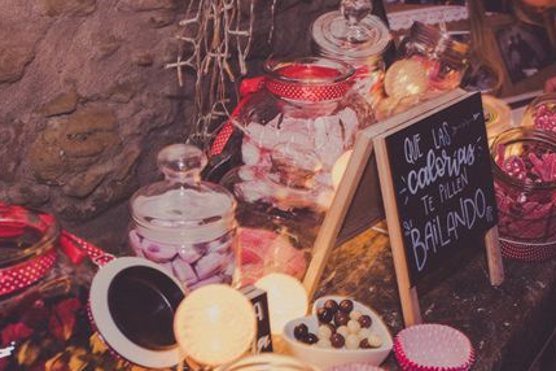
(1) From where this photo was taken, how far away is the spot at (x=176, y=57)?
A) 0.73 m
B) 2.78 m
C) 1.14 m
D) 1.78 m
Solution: C)
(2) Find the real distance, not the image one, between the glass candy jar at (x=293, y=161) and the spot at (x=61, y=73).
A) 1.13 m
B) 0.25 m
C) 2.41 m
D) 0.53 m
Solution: B)
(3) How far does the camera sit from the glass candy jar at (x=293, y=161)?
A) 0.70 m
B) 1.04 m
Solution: B)
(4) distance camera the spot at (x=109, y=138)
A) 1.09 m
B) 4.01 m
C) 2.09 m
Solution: A)
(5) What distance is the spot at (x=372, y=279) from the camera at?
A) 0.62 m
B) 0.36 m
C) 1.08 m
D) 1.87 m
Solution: C)
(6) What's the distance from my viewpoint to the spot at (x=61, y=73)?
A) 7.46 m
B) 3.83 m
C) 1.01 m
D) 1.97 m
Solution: C)
